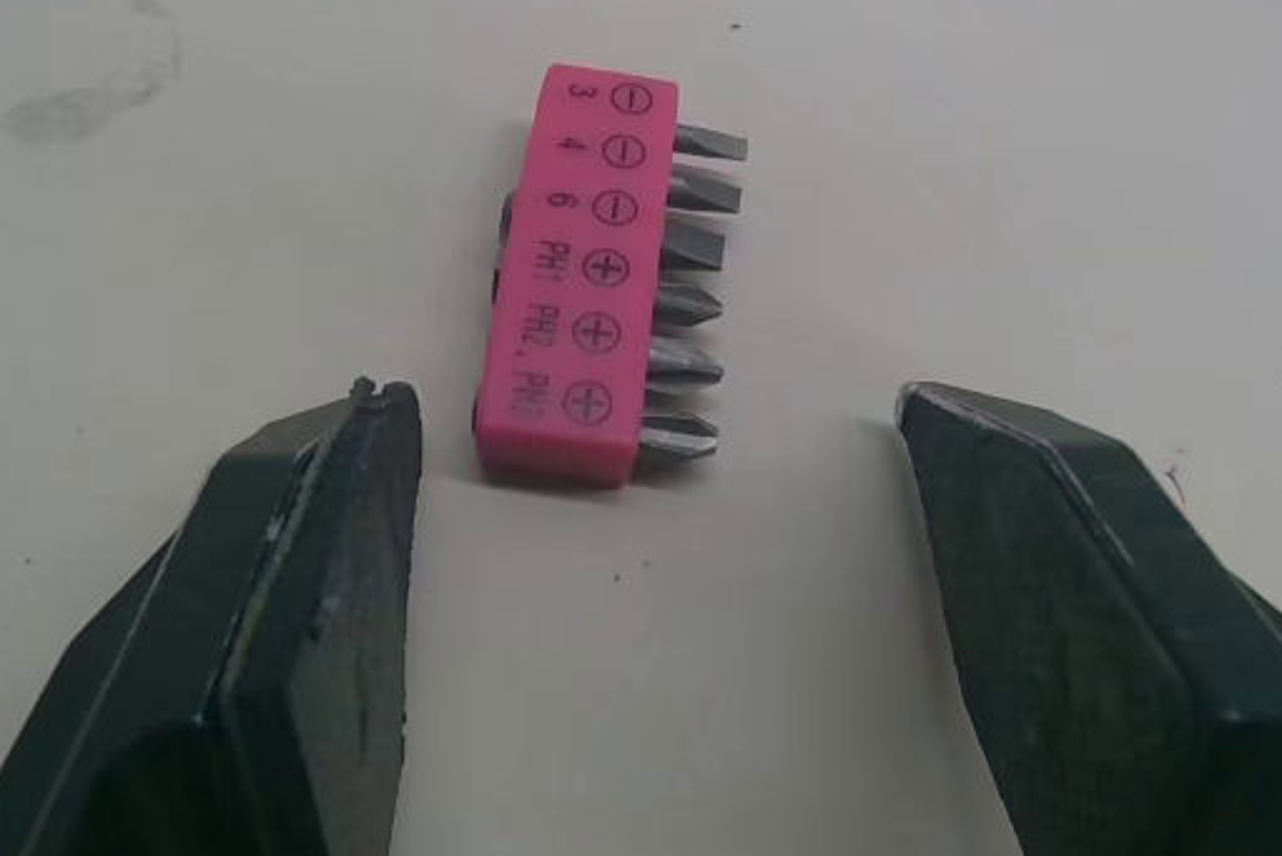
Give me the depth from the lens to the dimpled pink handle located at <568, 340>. The dimpled pink handle located at <568, 340> sits about 9.5 cm away.
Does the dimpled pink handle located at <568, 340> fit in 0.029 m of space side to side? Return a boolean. True
